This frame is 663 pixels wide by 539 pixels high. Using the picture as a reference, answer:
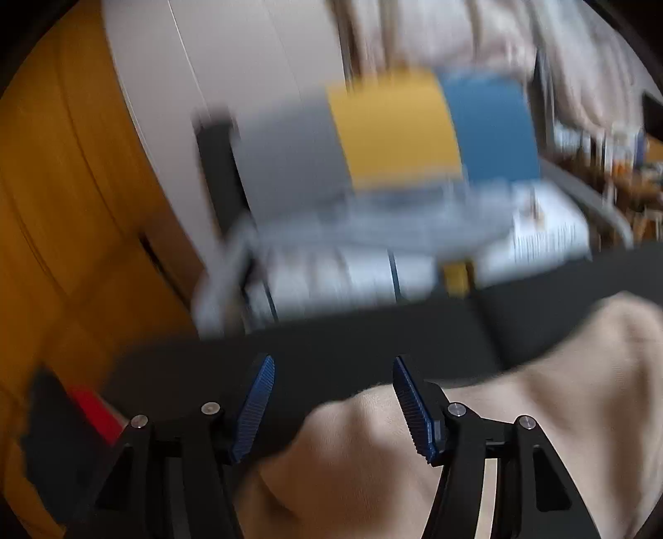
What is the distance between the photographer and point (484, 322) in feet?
1.000

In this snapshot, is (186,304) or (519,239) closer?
(519,239)

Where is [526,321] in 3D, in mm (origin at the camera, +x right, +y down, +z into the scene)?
(275, 45, 278)

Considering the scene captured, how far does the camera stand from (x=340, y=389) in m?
0.299

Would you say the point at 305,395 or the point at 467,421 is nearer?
the point at 467,421

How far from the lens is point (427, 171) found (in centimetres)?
72.2

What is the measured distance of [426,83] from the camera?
59.0 centimetres

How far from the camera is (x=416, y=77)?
2.057 ft

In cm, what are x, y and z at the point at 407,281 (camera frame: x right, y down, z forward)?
(18.4, -1.9, 59.2)

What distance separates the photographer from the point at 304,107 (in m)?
0.687

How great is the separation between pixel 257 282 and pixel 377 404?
21.19 inches

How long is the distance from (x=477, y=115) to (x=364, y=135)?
415 mm

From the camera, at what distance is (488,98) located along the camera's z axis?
57.3 cm

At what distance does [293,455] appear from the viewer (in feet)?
0.763

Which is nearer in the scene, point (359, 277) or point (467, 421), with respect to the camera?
point (467, 421)

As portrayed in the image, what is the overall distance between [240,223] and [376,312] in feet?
2.506

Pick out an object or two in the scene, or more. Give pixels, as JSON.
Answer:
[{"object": "crumpled beige cloth garment", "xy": [542, 397]}]

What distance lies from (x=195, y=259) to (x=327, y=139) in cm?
92.3
